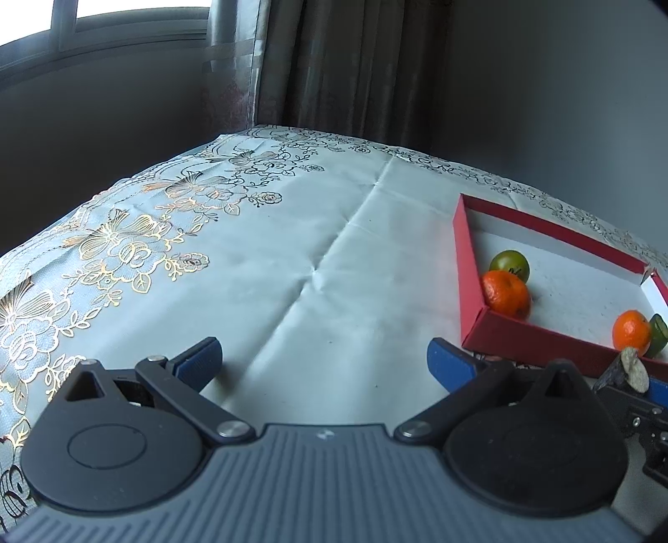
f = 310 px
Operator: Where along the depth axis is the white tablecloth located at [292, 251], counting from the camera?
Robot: 23.5 cm
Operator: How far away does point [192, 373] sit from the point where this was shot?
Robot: 10.5 cm
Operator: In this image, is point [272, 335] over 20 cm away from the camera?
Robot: No
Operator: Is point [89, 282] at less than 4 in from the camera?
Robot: No
